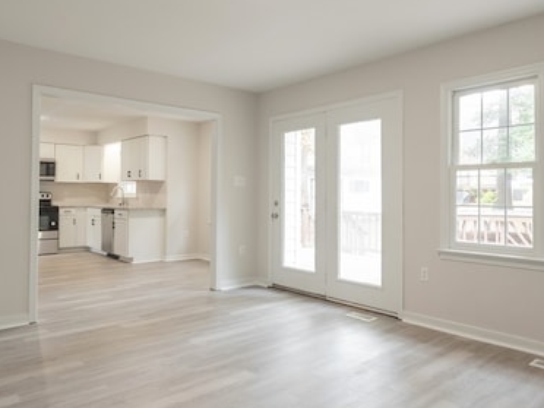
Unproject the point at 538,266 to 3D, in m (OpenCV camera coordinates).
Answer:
(2.06, 0.48, 3.30)

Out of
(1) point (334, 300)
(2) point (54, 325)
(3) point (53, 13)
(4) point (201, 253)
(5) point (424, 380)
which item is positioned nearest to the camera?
(5) point (424, 380)

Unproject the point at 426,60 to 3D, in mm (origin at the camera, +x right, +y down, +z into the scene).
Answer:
(1463, -1354, 4041)

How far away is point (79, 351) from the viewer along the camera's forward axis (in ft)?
11.6

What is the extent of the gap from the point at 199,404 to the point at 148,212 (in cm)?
598

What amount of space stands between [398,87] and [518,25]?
3.88 ft

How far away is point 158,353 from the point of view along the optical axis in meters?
3.47

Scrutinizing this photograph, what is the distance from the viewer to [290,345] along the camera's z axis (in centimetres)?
360

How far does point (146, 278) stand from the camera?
655 centimetres

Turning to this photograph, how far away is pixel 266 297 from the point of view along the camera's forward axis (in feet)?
17.4

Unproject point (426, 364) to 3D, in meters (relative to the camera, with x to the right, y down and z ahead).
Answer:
(1.11, 1.14, 3.14)

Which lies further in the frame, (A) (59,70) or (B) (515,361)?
(A) (59,70)

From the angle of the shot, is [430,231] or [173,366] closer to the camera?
[173,366]

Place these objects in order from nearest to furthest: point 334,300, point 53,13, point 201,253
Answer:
point 53,13 → point 334,300 → point 201,253

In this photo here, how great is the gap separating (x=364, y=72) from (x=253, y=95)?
191 cm

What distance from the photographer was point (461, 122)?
388 centimetres

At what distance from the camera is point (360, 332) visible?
12.8 ft

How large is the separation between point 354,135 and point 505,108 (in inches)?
63.3

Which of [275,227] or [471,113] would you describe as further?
[275,227]

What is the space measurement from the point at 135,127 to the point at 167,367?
6290 mm

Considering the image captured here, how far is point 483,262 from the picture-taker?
12.0 feet

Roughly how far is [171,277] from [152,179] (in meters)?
2.28

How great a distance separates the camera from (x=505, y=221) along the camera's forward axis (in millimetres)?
3577
